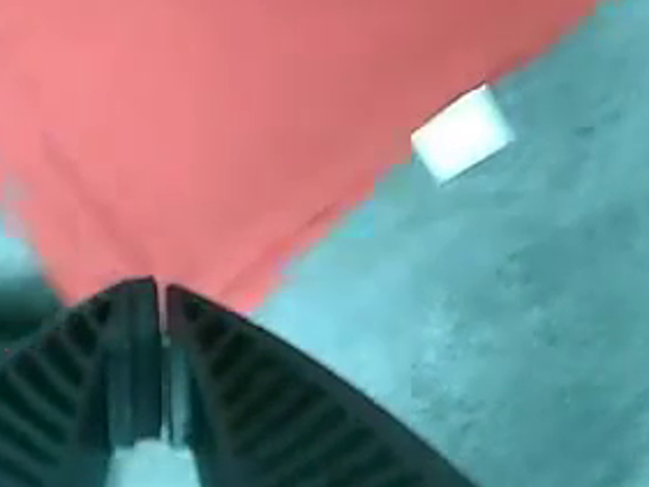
> Measure the straight-line distance from pixel (x=446, y=248) to the small white tag at pixel (x=463, y=132). Roughly is fine. Reply in plain English.
About 1 in.
> Measure the straight-line distance from pixel (x=511, y=296) to pixel (x=123, y=128). Roughly is fine. Reply in plain English.
About 4 in.
> Measure the straight-line distance from pixel (x=599, y=483) to pixel (x=151, y=61). Roughly is fine. Reply in plain English.
About 6 in.
> Measure the straight-line distance from pixel (x=567, y=8) to pixel (x=72, y=121). Roughly is fine. Reply in plain English.
About 4 in.
> Is pixel (x=567, y=8) or is pixel (x=511, y=296) the farther one from the camera? Reply in plain English.
Farther: pixel (x=511, y=296)
> What's the depth to the small white tag at pixel (x=463, y=132)? Roughly is fine. Reply in plain English.
It's 9 in away.
> Compare pixel (x=72, y=121) with pixel (x=599, y=483): which one is closer to the camera? Reply in plain English.
Pixel (x=72, y=121) is in front.
